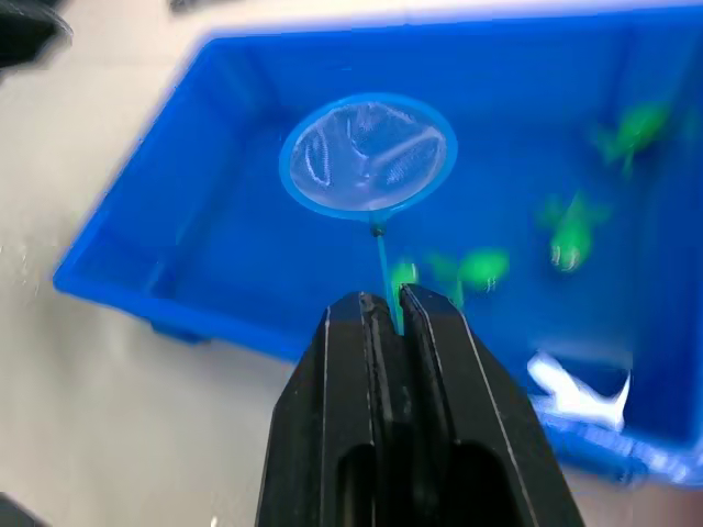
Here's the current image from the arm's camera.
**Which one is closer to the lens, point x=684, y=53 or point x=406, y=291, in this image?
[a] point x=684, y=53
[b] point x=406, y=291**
b

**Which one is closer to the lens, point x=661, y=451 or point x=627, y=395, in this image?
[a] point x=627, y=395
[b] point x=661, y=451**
b

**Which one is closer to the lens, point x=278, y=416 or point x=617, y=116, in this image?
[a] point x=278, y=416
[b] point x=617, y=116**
a

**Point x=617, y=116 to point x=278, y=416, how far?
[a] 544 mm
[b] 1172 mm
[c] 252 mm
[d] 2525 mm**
c

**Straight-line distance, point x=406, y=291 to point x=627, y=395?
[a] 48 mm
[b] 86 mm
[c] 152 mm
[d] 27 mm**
c

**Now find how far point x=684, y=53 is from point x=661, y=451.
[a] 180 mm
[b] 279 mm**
a

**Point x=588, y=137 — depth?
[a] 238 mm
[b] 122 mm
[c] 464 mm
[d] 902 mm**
a

